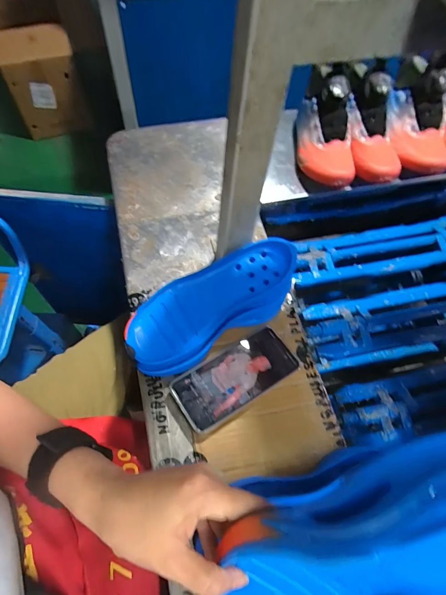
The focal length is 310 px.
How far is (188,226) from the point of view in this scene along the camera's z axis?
0.56 meters

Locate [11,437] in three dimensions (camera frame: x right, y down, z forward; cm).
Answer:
(-18.6, 12.3, 24.3)

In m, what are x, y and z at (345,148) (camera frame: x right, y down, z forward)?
(0.196, -0.229, 0.585)

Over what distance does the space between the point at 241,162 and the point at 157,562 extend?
354 mm

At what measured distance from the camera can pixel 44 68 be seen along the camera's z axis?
177.0 cm

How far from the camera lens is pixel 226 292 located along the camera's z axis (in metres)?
0.42

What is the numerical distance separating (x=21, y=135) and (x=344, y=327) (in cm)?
228.7

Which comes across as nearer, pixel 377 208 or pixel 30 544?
pixel 30 544

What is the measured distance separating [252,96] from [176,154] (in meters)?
0.38

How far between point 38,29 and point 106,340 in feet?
5.85

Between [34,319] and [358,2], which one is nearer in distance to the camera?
[358,2]

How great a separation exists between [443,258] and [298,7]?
1.695ft

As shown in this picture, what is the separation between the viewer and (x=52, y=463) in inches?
8.15

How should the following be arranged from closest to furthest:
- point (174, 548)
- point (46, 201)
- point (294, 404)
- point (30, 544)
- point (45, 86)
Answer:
1. point (174, 548)
2. point (30, 544)
3. point (294, 404)
4. point (46, 201)
5. point (45, 86)

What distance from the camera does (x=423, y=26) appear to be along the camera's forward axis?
0.29m

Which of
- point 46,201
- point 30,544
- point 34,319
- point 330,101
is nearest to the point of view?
point 30,544

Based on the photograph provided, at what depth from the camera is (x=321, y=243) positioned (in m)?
0.62

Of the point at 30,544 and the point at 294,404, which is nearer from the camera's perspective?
the point at 30,544

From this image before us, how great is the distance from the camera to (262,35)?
0.27 metres

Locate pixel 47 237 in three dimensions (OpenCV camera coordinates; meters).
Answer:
(-0.430, -0.131, 0.772)

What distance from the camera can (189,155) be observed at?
644 millimetres

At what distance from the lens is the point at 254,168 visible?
1.177 ft
